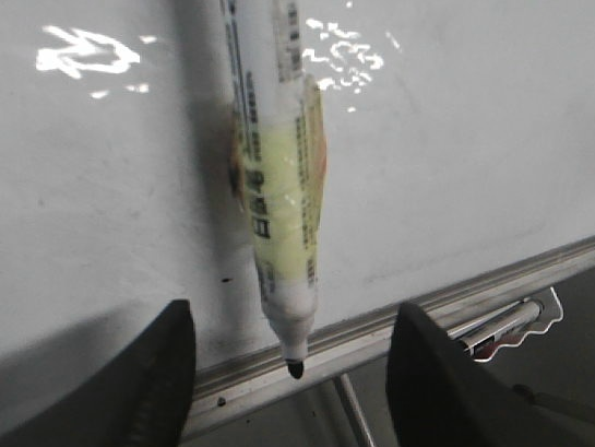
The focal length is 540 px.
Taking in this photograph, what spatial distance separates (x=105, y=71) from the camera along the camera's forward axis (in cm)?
10.6

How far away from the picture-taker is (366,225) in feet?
0.56

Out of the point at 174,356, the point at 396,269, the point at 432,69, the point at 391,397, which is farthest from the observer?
the point at 396,269

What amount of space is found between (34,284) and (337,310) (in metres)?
0.09

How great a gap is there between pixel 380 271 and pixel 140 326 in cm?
8.3

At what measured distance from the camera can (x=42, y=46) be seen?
9.8cm

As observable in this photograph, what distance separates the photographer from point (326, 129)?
14.5cm

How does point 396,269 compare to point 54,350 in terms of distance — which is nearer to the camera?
point 54,350

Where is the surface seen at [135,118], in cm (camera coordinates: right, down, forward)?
(-3.4, -2.2, 11.3)

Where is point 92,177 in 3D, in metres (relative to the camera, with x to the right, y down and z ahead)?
(-0.043, -0.010, 0.113)

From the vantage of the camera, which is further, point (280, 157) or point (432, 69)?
point (432, 69)

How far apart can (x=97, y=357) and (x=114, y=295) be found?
0.053 ft

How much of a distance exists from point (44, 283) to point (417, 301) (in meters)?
0.13

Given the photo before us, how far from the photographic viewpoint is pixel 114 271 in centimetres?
12.5

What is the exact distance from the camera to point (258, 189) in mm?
125

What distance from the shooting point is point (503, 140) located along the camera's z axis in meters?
0.20

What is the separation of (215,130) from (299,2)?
0.119 ft

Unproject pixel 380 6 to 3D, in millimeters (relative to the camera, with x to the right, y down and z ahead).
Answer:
(22, -57, 139)

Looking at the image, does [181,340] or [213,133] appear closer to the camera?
[181,340]

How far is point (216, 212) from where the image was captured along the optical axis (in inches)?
5.33

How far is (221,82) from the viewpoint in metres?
0.12

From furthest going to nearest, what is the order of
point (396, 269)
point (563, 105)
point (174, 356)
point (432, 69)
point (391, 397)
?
point (563, 105), point (396, 269), point (432, 69), point (391, 397), point (174, 356)

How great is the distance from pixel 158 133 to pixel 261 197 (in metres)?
0.03
